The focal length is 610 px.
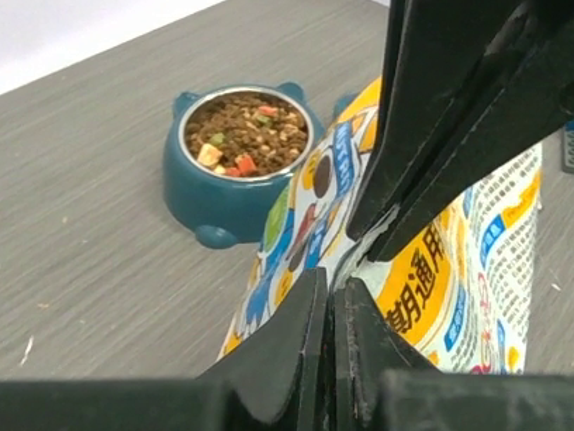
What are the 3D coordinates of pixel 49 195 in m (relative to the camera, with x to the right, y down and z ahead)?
(-0.220, -0.019, 0.588)

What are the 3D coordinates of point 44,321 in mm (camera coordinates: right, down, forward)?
(-184, 81, 481)

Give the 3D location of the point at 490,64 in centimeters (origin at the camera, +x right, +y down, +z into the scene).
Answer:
(4.2, -3.1, 12.1)

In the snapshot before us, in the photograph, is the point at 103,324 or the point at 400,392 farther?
the point at 103,324

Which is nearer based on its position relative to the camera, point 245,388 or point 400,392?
point 400,392

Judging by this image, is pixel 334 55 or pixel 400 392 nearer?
pixel 400 392

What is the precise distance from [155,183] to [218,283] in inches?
5.68

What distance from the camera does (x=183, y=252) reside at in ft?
1.75

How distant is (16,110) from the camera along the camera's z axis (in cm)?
68.8

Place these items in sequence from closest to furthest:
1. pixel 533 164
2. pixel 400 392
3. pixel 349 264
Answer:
pixel 400 392 < pixel 349 264 < pixel 533 164

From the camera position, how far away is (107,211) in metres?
0.57

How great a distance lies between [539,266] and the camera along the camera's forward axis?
20.37 inches

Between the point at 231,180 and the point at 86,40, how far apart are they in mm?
394

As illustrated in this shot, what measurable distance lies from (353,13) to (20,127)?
47.7 centimetres

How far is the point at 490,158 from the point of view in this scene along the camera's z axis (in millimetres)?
132

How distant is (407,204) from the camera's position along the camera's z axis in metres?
0.15

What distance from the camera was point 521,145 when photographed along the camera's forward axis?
126 millimetres

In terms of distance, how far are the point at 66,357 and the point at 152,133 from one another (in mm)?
279

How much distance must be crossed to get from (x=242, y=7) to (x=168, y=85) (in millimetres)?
227

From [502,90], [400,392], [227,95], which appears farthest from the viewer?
[227,95]

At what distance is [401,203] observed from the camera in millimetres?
155

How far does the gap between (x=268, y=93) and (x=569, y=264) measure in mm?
316

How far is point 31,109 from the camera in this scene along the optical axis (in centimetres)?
69.2
